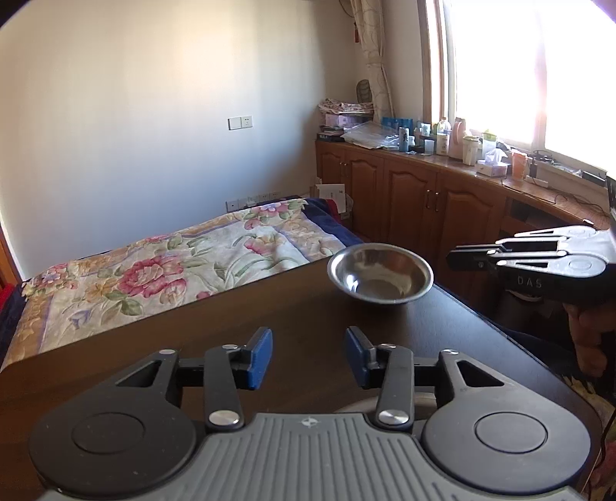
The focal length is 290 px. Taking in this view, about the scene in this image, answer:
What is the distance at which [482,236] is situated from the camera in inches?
43.82

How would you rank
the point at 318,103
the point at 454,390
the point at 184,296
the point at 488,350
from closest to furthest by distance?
1. the point at 454,390
2. the point at 488,350
3. the point at 184,296
4. the point at 318,103

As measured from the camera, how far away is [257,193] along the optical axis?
206.7 centimetres

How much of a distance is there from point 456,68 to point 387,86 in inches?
20.64

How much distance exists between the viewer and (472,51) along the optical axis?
1163mm

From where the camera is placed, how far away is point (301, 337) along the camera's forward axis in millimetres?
311

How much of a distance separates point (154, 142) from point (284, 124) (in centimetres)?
93.7

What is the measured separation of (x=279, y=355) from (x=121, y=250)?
3.786ft

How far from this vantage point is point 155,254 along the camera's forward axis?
103.7 centimetres

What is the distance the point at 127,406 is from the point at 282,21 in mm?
2320

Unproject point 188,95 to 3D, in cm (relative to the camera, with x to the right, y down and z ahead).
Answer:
(-80.1, -112.2, 150.3)

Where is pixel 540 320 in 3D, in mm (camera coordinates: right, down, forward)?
(1121, 256, 1047)

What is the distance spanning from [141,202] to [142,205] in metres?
0.02

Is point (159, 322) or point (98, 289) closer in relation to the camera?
point (159, 322)

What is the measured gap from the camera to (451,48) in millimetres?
1270

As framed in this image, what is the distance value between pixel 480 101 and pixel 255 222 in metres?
1.51

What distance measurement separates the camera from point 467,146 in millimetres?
1210

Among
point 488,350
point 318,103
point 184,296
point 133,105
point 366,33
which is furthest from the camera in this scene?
point 318,103

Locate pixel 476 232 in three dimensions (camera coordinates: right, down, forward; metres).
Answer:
(0.746, -0.156, 1.137)

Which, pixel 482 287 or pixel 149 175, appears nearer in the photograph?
pixel 482 287

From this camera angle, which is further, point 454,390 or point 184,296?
point 184,296

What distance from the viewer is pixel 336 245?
104.3 centimetres

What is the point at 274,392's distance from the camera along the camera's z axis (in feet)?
0.82
